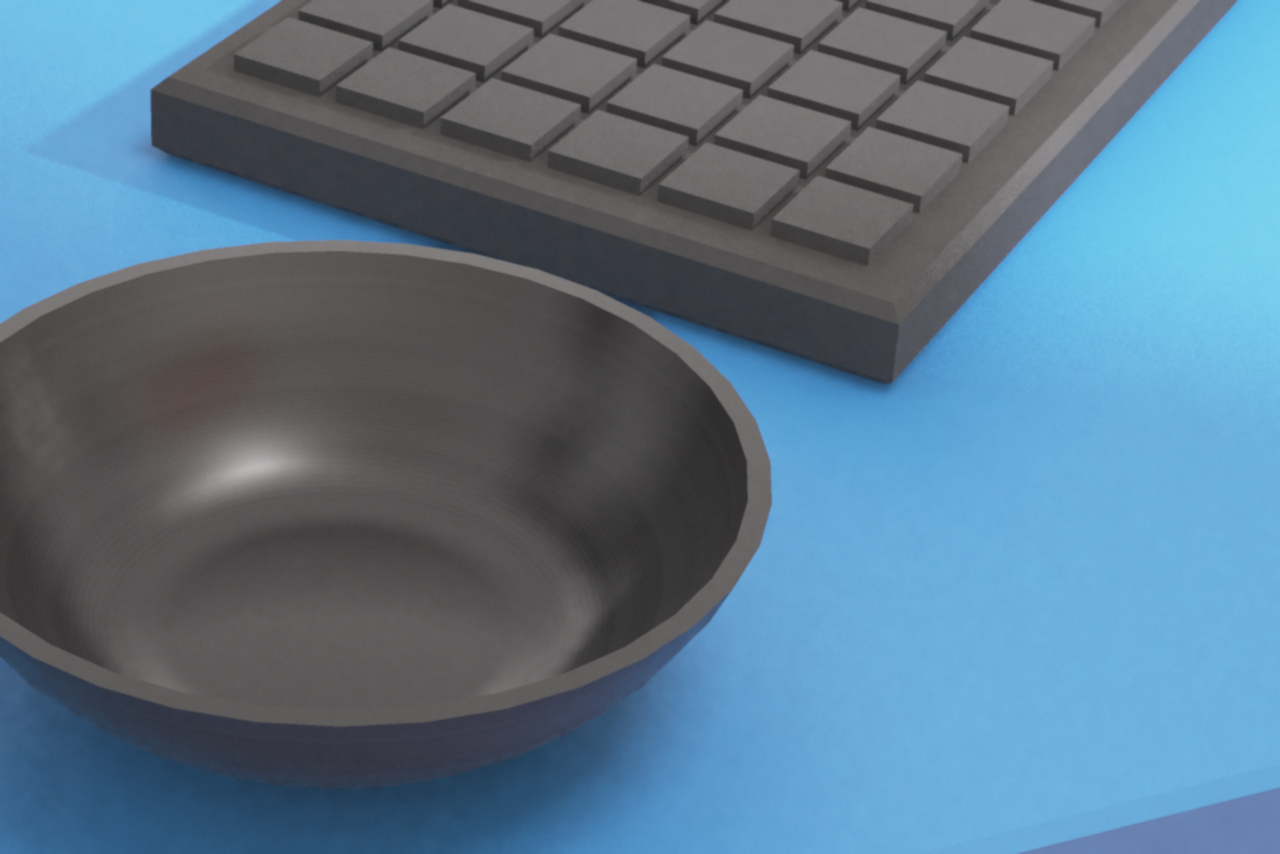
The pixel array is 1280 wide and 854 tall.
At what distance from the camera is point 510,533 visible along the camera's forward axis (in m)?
0.457

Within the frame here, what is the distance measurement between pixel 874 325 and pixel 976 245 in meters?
0.029

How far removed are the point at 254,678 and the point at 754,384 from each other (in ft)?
0.344

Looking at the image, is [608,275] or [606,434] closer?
[606,434]

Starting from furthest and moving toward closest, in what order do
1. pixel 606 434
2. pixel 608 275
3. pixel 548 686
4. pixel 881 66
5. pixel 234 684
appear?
pixel 881 66
pixel 608 275
pixel 606 434
pixel 234 684
pixel 548 686

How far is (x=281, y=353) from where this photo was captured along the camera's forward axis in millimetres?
467

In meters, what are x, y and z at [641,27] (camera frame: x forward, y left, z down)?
(0.559, 0.000, -0.065)

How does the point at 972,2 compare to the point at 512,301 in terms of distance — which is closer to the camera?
the point at 512,301

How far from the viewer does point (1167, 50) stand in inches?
22.96

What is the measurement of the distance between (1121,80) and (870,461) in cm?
11.0

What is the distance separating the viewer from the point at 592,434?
458mm

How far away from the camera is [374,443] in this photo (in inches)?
18.36

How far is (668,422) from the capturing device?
449mm

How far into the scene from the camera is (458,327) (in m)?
0.468

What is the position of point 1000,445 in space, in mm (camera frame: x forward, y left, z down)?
(492, -52, 3)

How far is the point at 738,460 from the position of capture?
1.418ft

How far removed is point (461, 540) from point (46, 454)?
0.056 meters
